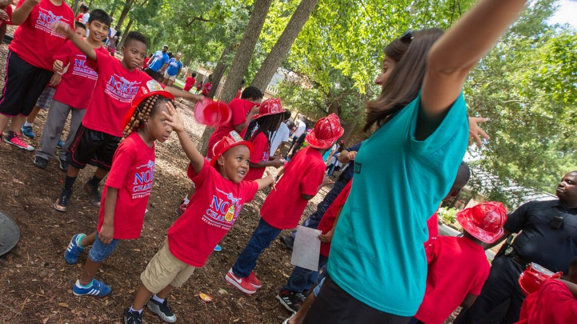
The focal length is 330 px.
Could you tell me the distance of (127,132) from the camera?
2600 mm

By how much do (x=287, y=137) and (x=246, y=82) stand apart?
1564cm

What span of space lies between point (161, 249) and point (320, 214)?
312 centimetres

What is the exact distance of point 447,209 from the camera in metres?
19.6

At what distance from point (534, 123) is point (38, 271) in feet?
67.8

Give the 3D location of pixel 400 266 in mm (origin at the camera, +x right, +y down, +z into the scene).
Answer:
(439, 409, 1304)

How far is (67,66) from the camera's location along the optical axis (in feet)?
13.5

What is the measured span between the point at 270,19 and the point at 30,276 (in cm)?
1060

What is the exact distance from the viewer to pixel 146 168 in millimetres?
2688

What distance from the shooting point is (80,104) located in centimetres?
425

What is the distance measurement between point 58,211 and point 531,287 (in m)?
4.59

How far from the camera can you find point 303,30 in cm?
1009

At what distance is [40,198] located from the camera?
142 inches

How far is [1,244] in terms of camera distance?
2674mm

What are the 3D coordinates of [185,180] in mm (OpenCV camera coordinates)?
(-1951, 349, 6285)

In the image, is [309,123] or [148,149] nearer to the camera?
[148,149]

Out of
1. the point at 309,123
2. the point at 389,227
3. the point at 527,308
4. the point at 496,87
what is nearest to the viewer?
the point at 389,227

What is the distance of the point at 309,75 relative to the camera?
57.4 ft

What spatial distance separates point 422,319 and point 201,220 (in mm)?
2048

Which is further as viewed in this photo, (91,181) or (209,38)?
(209,38)

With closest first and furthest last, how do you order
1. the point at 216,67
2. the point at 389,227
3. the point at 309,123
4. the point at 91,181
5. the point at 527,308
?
the point at 389,227 → the point at 527,308 → the point at 91,181 → the point at 216,67 → the point at 309,123

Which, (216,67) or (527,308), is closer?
(527,308)

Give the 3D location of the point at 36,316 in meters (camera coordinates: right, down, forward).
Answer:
(-1.80, 1.11, 2.38)
